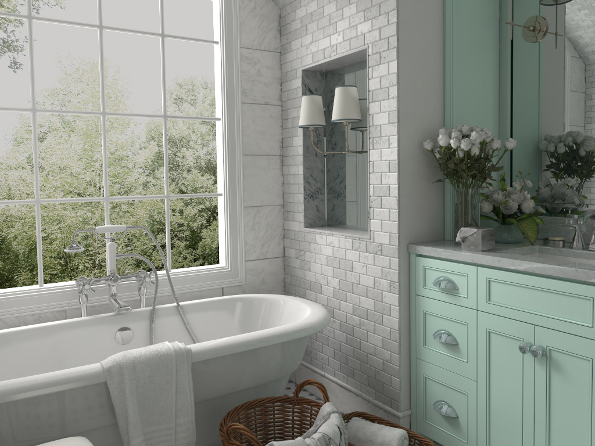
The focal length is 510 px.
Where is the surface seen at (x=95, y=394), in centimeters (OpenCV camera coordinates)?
(-84, 80, 213)

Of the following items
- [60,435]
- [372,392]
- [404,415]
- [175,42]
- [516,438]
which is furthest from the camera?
[175,42]

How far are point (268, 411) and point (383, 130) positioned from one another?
1.58m

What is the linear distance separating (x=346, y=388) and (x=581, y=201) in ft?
5.82

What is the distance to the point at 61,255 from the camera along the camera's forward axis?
7.71m

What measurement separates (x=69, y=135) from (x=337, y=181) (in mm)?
5632

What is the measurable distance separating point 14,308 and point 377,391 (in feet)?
6.95

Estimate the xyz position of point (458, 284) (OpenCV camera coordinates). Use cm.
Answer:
(80, 41, 257)

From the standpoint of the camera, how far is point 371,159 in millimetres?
2956

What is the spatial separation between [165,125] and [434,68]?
1710mm

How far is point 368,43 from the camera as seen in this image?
9.65ft

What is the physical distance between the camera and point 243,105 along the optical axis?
3.61 meters

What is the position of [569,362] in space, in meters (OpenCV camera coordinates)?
(1.11, 0.66, 2.10)

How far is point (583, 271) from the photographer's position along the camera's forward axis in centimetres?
202

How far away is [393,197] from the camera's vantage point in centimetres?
282

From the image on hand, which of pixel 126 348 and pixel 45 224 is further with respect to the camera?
pixel 45 224

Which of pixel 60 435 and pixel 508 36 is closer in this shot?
pixel 60 435

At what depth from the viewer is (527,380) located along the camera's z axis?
7.40ft

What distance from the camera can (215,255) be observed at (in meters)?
9.05

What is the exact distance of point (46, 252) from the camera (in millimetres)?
7594

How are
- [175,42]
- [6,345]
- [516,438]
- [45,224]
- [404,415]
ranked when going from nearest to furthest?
[516,438] → [6,345] → [404,415] → [45,224] → [175,42]

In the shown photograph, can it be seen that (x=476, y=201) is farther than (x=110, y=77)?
No

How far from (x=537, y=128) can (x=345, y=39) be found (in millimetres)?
1229
